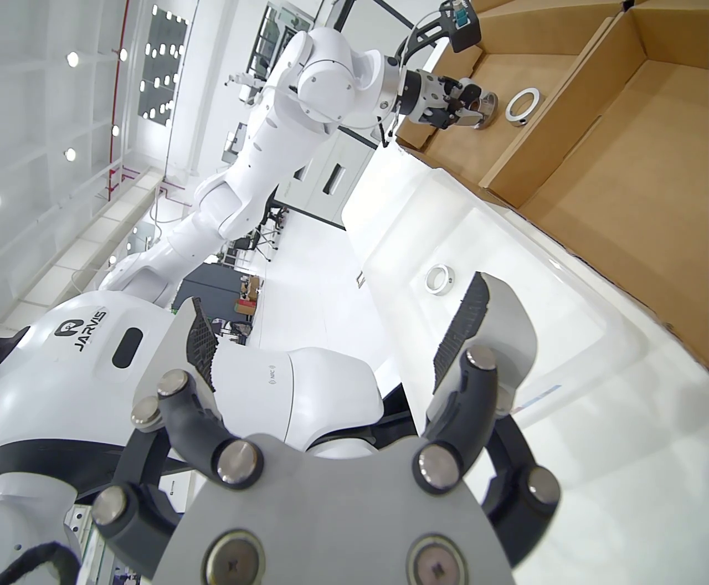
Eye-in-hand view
Prompt: Let me know the depth of the spot at pixel (147, 184). In feet, please. Tell me briefly.
Response: 18.7 feet, roughly.

Prompt: Along the viewing direction, how far away is the spot at pixel (386, 190) in feet? Tell me briefly.
Response: That's 2.2 feet.

Prompt: Range to the spot at pixel (152, 148) in feet? Tell me briefly.
Response: Around 18.4 feet.

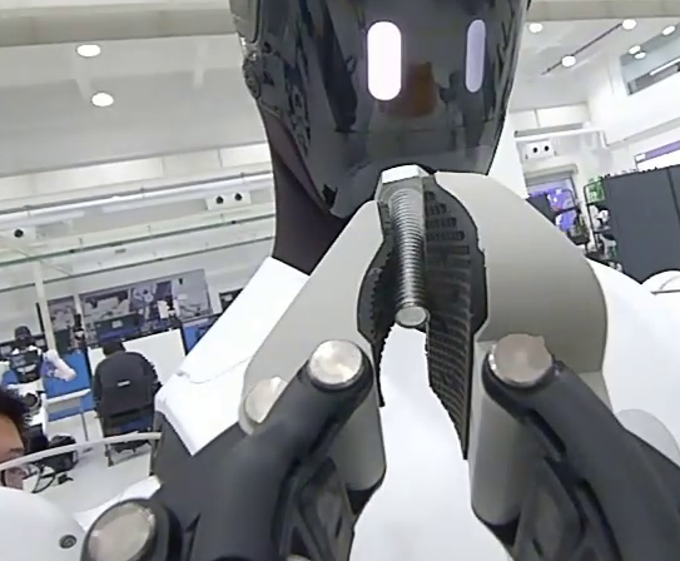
Prompt: Let me know the depth of the spot at pixel (550, 127). In feet, please. Tell me briefly.
Response: 20.0 feet, roughly.

Prompt: Along the viewing direction, how far away is the spot at pixel (408, 456) in feet? Tell me briefly.
Response: That's 0.9 feet.

Prompt: Range to the spot at pixel (512, 273) in feet? Tell me briefly.
Response: Around 0.3 feet.

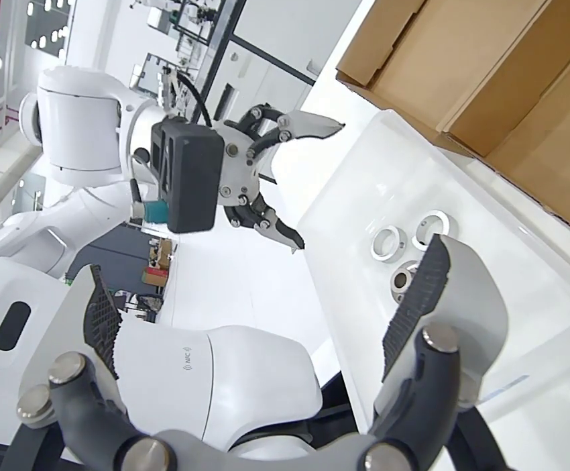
Prompt: Let me know the depth of the spot at pixel (33, 287). In feet, please. Tell me briefly.
Response: 1.3 feet, roughly.

Prompt: Along the viewing direction, how far away is the spot at pixel (301, 414) in feet? Tell me briefly.
Response: That's 1.6 feet.

Prompt: Range to the spot at pixel (111, 154) in feet? Tell me briefly.
Response: Around 1.0 feet.

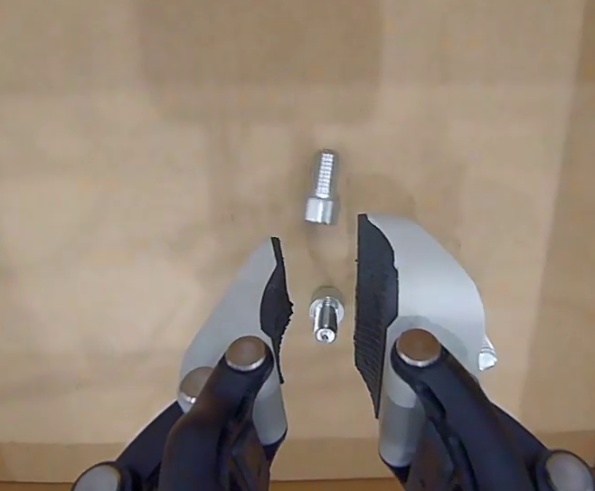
Prompt: Let me know the depth of the spot at pixel (382, 294). In feet, please. Tell me briefly.
Response: 0.3 feet, roughly.

Prompt: Along the viewing direction, how far away is the spot at pixel (300, 83) in feet? Tell me briefly.
Response: That's 0.4 feet.

Prompt: Range to the spot at pixel (556, 346) in feet? Tell me briefly.
Response: Around 0.5 feet.

